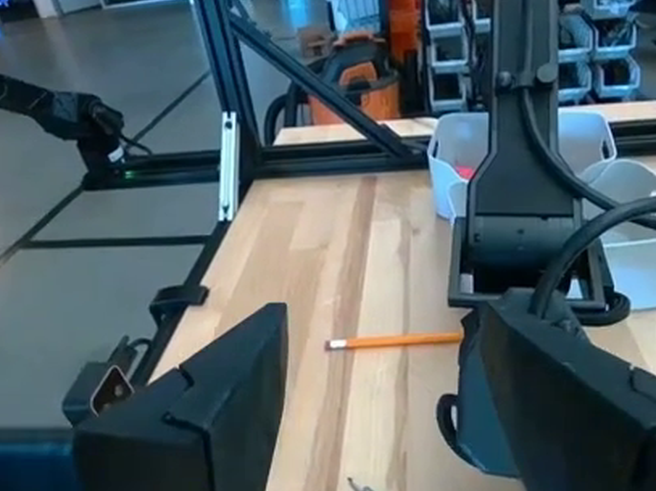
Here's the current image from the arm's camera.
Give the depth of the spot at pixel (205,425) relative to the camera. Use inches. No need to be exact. 2 inches
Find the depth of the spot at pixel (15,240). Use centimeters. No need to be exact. 245 centimeters
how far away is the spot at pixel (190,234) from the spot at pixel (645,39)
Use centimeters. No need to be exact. 289 centimeters
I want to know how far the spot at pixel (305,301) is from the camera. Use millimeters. 530 millimeters
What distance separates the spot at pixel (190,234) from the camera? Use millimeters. 2282 millimeters
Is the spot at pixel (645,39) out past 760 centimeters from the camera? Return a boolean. False
